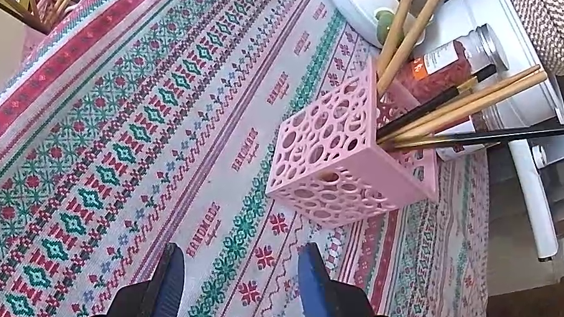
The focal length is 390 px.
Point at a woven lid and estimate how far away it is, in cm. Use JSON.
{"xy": [554, 16], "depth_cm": 31.1}
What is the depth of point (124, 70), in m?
0.240
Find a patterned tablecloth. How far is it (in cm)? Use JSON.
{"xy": [95, 153], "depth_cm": 21.1}
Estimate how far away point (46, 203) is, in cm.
18.4
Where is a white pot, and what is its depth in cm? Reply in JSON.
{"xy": [507, 47], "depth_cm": 37.2}
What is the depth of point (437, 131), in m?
0.253
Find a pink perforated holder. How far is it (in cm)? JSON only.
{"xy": [339, 153], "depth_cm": 22.2}
